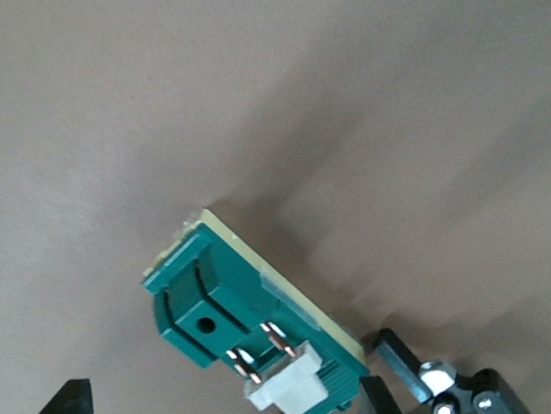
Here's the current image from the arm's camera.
Work out how far the spot at pixel 20,263 is from the camera's viewpoint. Reply in plain English. -> The camera sees the spot at pixel 20,263 at a depth of 23.6 cm.
Estimate, in the real 3D scene, the distance from the spot at pixel 507,102 to the spot at pixel 157,114. Reply in plain English. -> A straight line from the spot at pixel 507,102 to the spot at pixel 157,114 would be 15.5 cm long.
Is the spot at pixel 114,221 at less than 30 cm from the camera? (Y/N) -> Y
At what distance from the camera does the spot at pixel 156,157 appear? Reply in plain English. -> The photo places the spot at pixel 156,157 at a depth of 21.4 cm.
What depth would a depth sensor at the camera report for the spot at pixel 460,137? Reply in plain English. -> The range from the camera to the spot at pixel 460,137 is 20.8 cm.
